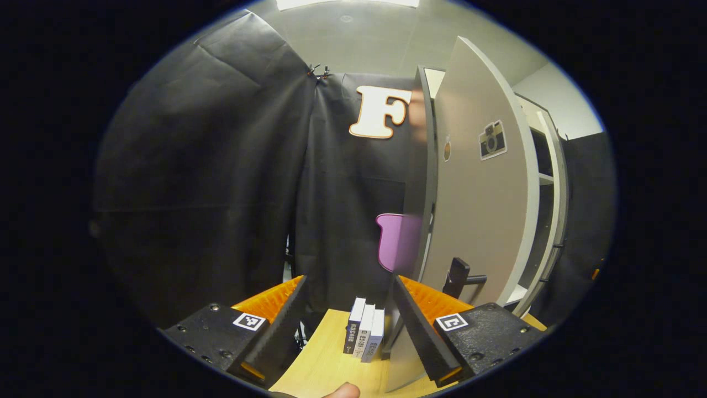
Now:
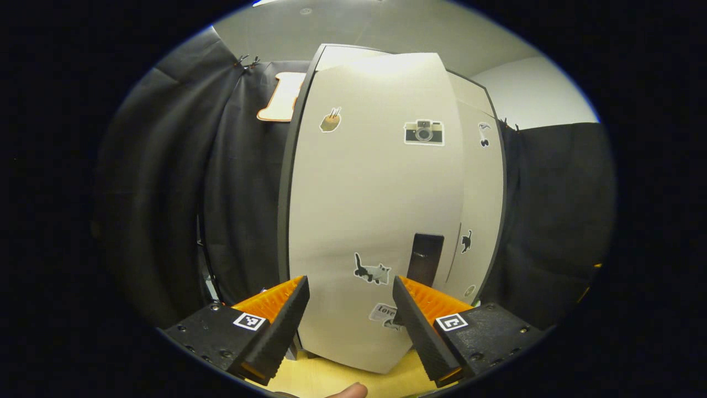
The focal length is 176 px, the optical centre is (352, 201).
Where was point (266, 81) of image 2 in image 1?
[348, 94]
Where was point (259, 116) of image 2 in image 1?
[352, 131]
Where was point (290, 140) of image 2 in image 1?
[431, 170]
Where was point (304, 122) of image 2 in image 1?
[442, 154]
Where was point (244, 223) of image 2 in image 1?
[337, 235]
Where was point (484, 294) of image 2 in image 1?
[531, 302]
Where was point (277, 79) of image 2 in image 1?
[359, 93]
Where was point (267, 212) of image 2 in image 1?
[362, 225]
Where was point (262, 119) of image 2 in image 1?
[354, 134]
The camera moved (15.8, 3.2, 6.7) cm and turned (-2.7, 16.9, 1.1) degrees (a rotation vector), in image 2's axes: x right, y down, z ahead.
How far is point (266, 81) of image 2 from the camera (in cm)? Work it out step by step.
Match in image 1: (348, 94)
Lens distortion: too large to triangulate
Estimated depth: about 53.4 cm
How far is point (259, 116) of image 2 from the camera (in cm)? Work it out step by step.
Match in image 1: (352, 131)
Lens distortion: too large to triangulate
Estimated depth: about 54.1 cm
